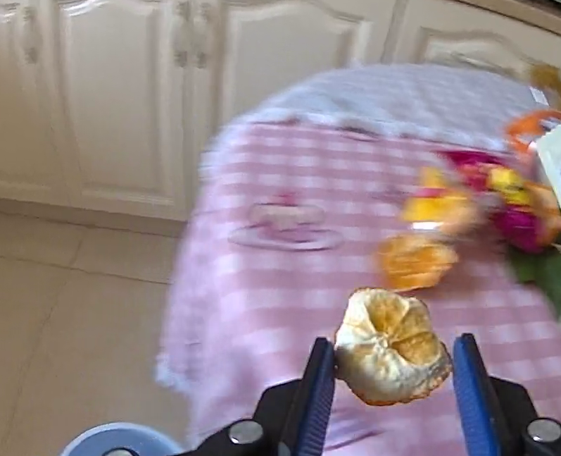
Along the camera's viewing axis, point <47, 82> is 92.0 cm out.
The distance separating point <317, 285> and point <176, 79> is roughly 80.4 cm.
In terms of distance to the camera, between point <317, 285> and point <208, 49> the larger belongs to point <208, 49>.
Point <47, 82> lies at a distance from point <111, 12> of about 26.1 cm.
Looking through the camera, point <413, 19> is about 74.7 cm away.
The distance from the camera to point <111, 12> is 80.0 cm.
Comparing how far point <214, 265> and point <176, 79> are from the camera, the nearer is point <214, 265>.
